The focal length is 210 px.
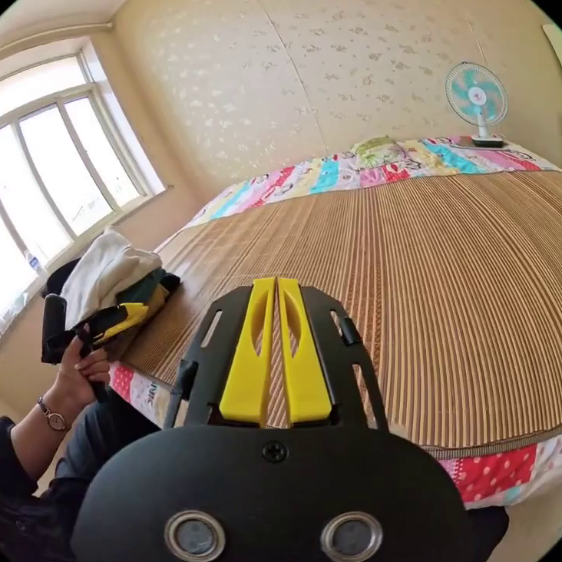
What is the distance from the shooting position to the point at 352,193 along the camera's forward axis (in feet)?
2.592

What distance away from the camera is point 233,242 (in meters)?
0.806

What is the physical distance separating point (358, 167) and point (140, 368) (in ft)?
4.328

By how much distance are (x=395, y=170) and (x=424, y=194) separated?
0.342 metres

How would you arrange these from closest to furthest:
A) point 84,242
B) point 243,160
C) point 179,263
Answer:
point 179,263, point 84,242, point 243,160

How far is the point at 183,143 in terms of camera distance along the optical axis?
172.2cm

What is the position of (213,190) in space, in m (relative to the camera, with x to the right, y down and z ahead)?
(-0.678, -0.909, 1.997)

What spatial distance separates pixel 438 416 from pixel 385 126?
170.4cm

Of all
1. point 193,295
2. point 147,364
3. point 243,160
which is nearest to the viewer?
point 147,364

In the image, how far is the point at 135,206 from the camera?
1.553 meters

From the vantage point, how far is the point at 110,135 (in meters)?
1.390

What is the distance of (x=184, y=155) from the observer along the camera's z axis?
1.808 m

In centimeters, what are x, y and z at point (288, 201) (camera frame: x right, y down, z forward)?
(3.5, -36.6, 95.7)

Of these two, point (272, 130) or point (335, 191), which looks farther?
point (272, 130)

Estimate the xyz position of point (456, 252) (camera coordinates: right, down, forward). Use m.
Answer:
(0.369, -0.062, 0.365)

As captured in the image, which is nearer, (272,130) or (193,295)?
(193,295)

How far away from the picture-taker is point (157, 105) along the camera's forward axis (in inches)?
58.42

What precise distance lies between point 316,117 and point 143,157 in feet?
5.139

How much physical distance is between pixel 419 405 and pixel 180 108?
2422 millimetres

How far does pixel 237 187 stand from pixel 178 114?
98.0cm

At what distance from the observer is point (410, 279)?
0.363 metres

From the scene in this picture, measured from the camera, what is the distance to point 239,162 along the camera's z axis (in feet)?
5.695

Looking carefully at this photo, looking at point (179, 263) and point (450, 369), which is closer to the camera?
point (450, 369)
